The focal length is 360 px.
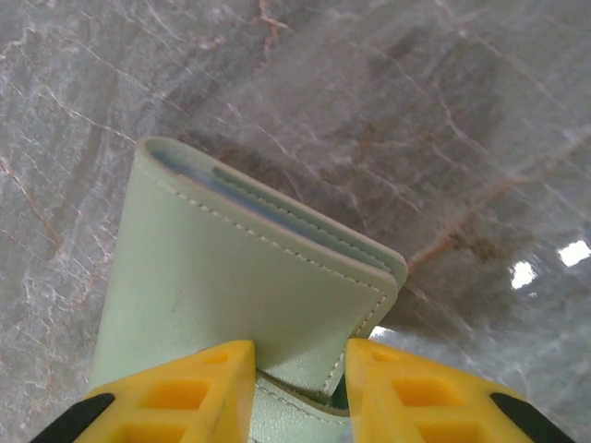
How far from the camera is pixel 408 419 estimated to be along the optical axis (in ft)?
0.183

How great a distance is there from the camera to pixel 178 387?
70 mm

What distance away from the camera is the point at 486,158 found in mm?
79

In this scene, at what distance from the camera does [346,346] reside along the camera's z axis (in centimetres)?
8.7

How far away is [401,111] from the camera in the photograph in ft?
0.265

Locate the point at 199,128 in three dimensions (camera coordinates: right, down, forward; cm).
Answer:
(-2.7, -2.4, 9.8)

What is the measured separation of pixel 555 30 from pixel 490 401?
0.069 meters

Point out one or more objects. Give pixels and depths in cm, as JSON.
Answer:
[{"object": "card holder", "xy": [231, 277], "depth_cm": 8.5}]

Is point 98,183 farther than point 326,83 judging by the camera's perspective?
Yes

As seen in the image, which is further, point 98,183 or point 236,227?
point 98,183

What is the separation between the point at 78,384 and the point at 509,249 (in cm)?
17.5

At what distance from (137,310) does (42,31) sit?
0.277 ft

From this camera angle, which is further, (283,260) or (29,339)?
(29,339)

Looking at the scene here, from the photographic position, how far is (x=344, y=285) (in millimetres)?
82

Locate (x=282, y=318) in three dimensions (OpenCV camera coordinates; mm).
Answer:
(-4, 24, 87)

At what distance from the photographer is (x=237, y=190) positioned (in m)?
0.086

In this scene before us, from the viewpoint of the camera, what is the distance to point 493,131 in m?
0.077
